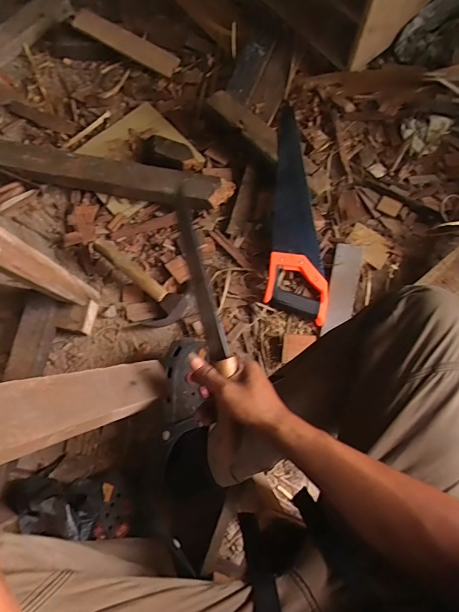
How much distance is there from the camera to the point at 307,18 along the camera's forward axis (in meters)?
0.889

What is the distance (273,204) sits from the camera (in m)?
0.796

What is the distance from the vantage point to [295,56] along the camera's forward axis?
34.86 inches

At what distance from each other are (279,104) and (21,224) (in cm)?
61.9

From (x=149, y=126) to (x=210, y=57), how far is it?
0.714 feet

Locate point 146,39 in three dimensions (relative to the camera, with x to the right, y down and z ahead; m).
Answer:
(-0.195, -0.626, 0.912)

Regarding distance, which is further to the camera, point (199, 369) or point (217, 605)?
point (199, 369)

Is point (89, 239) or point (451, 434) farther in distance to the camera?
point (89, 239)

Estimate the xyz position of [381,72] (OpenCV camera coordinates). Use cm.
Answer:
(34.7, -53.2, 88.8)

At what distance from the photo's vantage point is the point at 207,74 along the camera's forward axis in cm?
86.8

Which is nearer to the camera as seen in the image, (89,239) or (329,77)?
(89,239)

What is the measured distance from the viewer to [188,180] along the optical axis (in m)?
0.763

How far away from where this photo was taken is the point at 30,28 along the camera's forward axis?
0.915 metres

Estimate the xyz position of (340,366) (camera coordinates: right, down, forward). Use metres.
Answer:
(0.150, 0.082, 0.523)

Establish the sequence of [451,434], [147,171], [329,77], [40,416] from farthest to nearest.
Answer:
1. [329,77]
2. [147,171]
3. [451,434]
4. [40,416]

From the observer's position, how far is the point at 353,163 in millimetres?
840

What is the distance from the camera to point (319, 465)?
413 mm

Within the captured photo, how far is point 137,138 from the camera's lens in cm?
83.7

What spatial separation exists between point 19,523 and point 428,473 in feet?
1.967

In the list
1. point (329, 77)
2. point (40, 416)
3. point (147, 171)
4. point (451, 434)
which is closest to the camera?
point (40, 416)

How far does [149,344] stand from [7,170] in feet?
1.524

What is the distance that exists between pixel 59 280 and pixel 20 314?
0.617 feet

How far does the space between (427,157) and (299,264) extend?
375 mm
